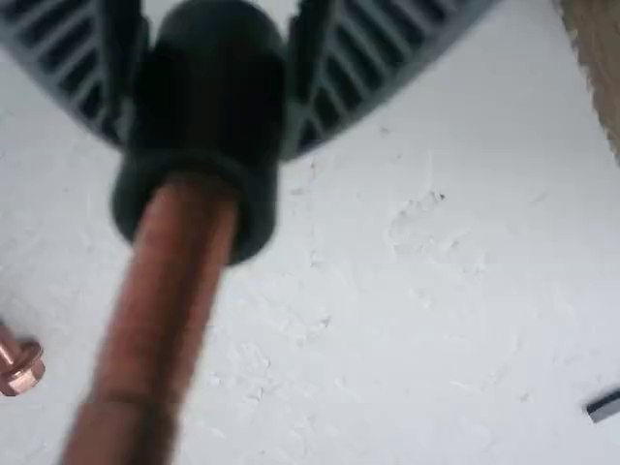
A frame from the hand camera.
Prompt: Give the depth of the spot at x=616, y=407 relative to the camera. Answer in cm.
Response: Approx. 21.2cm.

